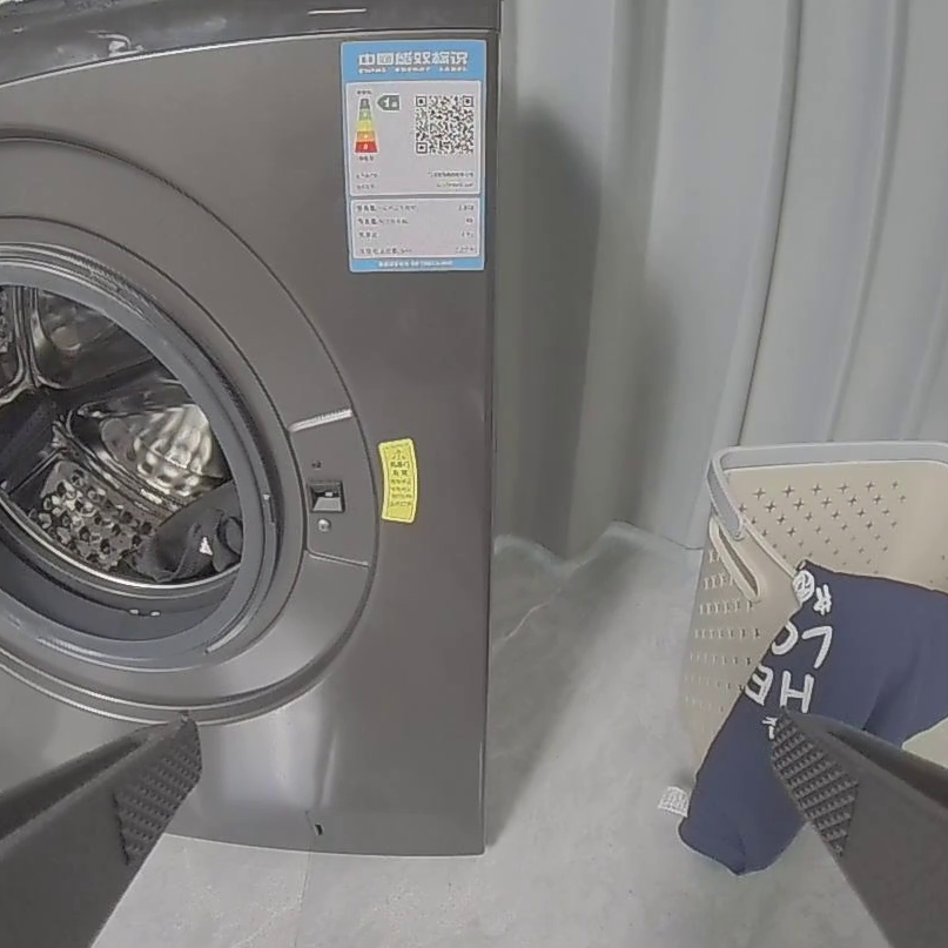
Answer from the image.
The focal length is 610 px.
width (the white care label seen at (x=408, y=93))	66mm.
larger camera distance the white care label seen at (x=408, y=93) or the dark garment seen at (x=869, y=657)	The dark garment.
